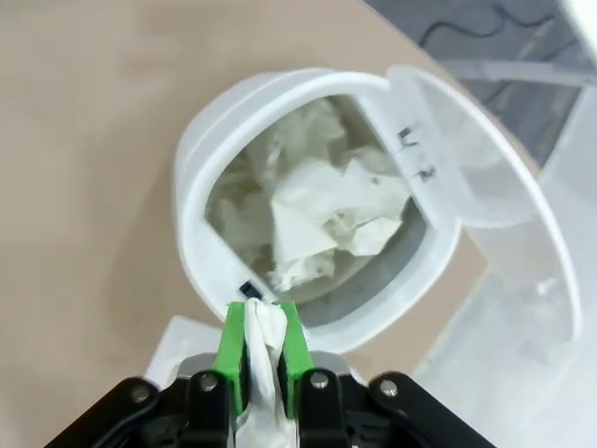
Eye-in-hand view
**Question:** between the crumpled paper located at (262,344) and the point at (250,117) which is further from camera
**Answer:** I think the point at (250,117).

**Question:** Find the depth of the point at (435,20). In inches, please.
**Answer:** I'd say 48.3 in.

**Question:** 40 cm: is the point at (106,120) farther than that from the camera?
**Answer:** no

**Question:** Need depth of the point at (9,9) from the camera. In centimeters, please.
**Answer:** Depth: 21.5 cm.

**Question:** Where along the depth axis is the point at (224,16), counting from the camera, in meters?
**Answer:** Maybe 0.266 m.

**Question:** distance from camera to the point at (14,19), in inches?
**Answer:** I'd estimate 8.6 in.

